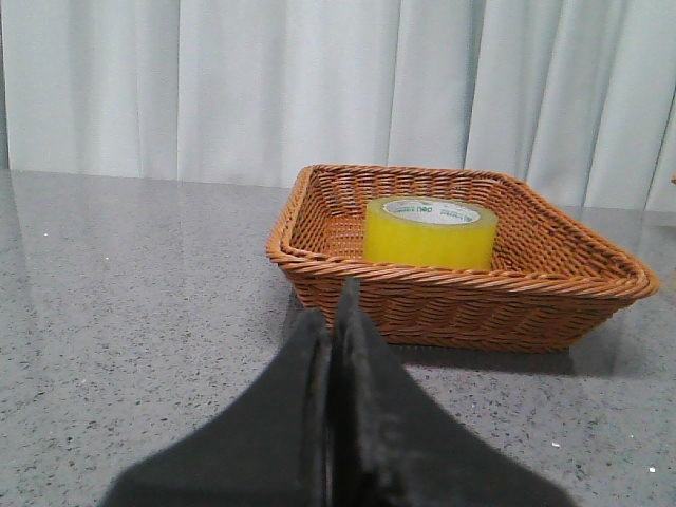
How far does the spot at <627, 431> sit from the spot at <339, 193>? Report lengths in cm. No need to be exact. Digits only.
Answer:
40
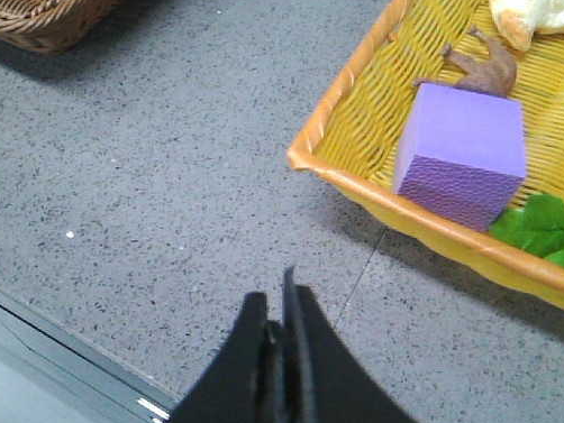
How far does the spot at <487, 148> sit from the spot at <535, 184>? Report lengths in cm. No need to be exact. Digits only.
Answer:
9
